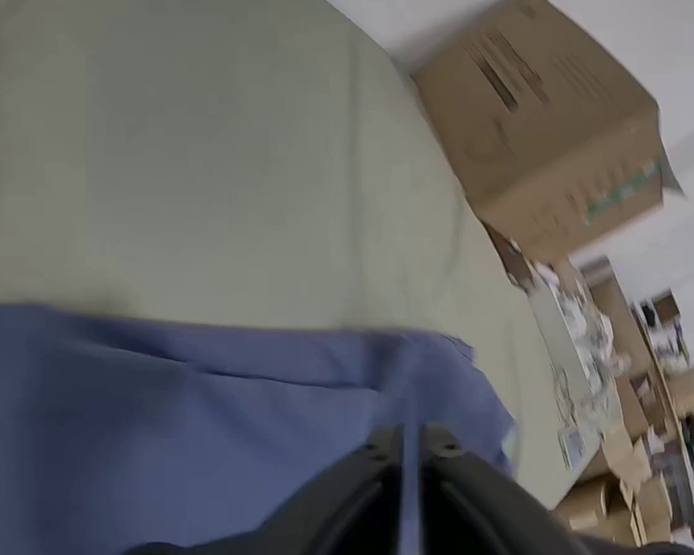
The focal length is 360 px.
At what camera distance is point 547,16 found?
0.72m

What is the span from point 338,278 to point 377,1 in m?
0.93

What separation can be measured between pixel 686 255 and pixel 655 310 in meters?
0.58

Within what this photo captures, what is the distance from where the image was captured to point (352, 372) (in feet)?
0.90

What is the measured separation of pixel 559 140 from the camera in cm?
65.5

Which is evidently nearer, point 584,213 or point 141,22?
point 141,22

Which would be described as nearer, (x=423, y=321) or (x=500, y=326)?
(x=423, y=321)

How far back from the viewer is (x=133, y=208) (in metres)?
0.21

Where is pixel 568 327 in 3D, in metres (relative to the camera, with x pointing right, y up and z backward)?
(0.524, -0.123, -0.741)

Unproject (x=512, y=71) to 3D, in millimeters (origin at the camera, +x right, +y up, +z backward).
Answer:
(411, 546, -774)

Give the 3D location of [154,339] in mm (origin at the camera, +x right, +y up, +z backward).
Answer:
(-106, -33, -180)

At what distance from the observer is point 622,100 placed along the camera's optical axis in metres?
0.55

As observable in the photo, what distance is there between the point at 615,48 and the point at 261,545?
166.8 cm

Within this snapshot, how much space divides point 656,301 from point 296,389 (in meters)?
3.02

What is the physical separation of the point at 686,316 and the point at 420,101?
9.200 feet

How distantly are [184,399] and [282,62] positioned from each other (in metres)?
0.46

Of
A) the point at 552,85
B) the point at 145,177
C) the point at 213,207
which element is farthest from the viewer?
the point at 552,85

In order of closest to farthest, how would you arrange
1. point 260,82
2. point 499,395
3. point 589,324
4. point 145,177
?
point 145,177 → point 260,82 → point 499,395 → point 589,324

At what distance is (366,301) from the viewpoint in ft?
1.10

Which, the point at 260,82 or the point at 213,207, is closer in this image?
the point at 213,207

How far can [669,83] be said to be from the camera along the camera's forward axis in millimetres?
1068

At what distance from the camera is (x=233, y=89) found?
1.115 ft

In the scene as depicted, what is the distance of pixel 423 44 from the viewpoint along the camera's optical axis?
965 millimetres
